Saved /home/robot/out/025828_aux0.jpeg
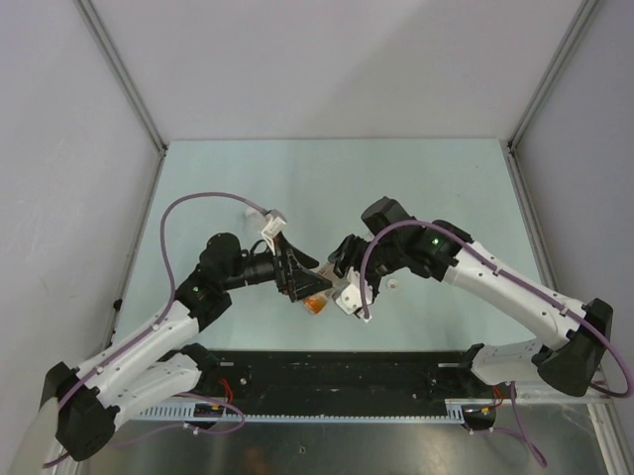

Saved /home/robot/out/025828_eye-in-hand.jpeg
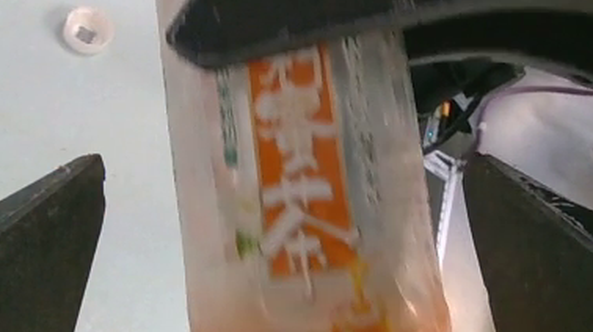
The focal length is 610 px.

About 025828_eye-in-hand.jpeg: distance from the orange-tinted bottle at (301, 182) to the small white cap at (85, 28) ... 31.4 centimetres
